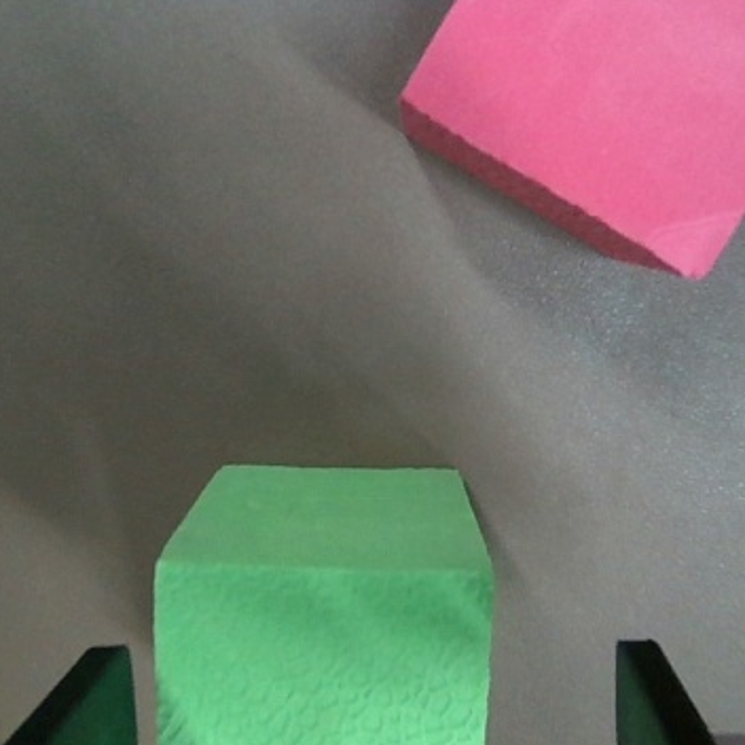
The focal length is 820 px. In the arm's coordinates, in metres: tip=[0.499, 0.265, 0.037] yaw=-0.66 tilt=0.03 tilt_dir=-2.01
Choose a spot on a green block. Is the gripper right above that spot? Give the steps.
Green block: at (324, 593)
Where the gripper would land: (376, 652)
Offset right in the image: about -0.008 m
Offset up in the image: about 0.019 m
Image right, in the arm's axes = (cos(yaw), sin(yaw)) = (cos(-0.66), sin(-0.66)) = (0.790, -0.613)
Image up, in the arm's axes = (-sin(yaw), cos(yaw)) = (0.613, 0.790)
Move = offset right * image right + offset up * image up = -0.008 * (0.790, -0.613) + 0.019 * (0.613, 0.790) = (0.005, 0.020) m
Goal = tip + move = (0.499, 0.265) + (0.005, 0.020) = (0.504, 0.285) m
Length of the move = sqrt(0.005^2 + 0.020^2) = 0.021 m
Lined up (within 0.02 m)? 0.021 >= 0.02, so no
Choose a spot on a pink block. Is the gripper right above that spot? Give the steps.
Pink block: at (644, 34)
Where the gripper would land: (376, 652)
Offset right in the image: about 0.047 m
Offset up in the image: about 0.114 m
Image right, in the arm's axes = (cos(yaw), sin(yaw)) = (cos(-0.66), sin(-0.66)) = (0.790, -0.613)
Image up, in the arm's axes = (-sin(yaw), cos(yaw)) = (0.613, 0.790)
Move = offset right * image right + offset up * image up = 0.047 * (0.790, -0.613) + 0.114 * (0.613, 0.790) = (0.107, 0.061) m
Goal = tip + move = (0.499, 0.265) + (0.107, 0.061) = (0.606, 0.326) m
Length of the move = sqrt(0.107^2 + 0.061^2) = 0.123 m
Lined up (within 0.02 m)? 0.123 >= 0.02, so no
